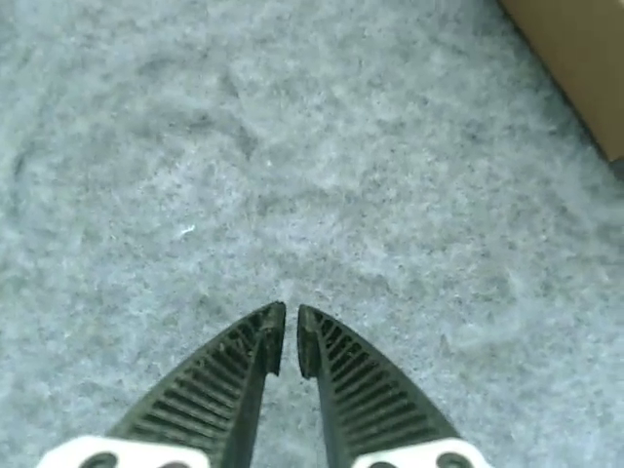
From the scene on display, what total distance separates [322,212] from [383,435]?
84mm

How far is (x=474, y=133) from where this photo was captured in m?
0.154

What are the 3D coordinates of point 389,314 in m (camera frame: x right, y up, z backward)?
(0.022, -0.026, -0.145)

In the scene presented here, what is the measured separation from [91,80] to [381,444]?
6.29 inches

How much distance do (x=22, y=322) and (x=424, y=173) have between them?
0.146m

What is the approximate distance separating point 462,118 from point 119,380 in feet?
0.480

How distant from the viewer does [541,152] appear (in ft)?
0.498

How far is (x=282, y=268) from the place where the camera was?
14.9 centimetres

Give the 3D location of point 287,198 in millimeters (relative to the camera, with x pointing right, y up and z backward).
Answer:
(-13, 13, -153)

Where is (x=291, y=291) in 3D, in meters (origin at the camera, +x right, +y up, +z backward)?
(-0.011, -0.019, -0.147)

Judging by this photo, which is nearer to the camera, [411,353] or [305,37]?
[411,353]

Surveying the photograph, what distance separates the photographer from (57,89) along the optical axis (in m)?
0.164

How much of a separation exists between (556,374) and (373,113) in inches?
4.13

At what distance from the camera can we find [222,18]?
0.545ft

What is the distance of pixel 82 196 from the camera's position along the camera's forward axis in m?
0.156

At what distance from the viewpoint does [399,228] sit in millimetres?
149

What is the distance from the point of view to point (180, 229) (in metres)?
0.153

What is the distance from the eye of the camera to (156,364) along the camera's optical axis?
145mm

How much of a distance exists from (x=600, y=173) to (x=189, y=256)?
143 millimetres
